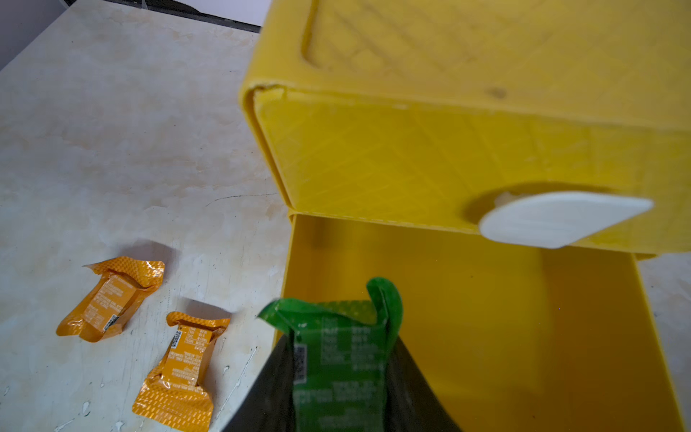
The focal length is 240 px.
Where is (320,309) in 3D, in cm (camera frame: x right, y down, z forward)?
(-0.6, 3.1, 8.0)

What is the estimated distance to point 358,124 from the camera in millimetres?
65

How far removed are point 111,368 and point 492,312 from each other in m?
0.33

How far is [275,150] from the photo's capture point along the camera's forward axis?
0.255 ft

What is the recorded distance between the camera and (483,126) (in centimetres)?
6.2

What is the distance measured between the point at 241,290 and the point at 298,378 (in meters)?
0.20

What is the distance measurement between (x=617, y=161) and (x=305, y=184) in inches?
3.69

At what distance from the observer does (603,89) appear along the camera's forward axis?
63 mm

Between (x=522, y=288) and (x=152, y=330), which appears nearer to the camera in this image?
(x=522, y=288)

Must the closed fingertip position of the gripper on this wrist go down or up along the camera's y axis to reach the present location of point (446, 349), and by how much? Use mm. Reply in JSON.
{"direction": "down", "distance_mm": 39}

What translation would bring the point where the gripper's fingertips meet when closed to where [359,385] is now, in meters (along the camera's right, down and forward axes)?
(0.007, 0.002, -0.018)

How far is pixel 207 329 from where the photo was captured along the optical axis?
22.5 centimetres

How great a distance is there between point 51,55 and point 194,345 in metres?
0.48

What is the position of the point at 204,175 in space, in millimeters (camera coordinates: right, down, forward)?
(-163, -38, 300)

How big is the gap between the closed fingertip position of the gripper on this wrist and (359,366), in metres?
0.02

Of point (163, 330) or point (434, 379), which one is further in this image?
point (163, 330)

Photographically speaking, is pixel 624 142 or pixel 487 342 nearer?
pixel 624 142

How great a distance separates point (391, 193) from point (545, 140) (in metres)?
0.05

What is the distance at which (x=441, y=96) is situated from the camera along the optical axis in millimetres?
59

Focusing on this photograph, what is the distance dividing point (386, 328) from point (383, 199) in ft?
0.15

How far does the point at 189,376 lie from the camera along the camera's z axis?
20.7cm

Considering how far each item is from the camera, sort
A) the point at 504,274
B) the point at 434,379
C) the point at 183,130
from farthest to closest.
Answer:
the point at 183,130, the point at 504,274, the point at 434,379

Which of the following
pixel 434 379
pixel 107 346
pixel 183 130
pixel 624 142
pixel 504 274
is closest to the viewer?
pixel 624 142

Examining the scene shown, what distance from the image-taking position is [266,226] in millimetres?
277

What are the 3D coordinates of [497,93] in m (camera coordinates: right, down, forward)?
(0.040, -0.027, 0.061)

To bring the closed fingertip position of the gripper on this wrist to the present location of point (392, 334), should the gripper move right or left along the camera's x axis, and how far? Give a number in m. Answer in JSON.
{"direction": "right", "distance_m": 0.017}

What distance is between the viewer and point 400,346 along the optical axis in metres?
0.08
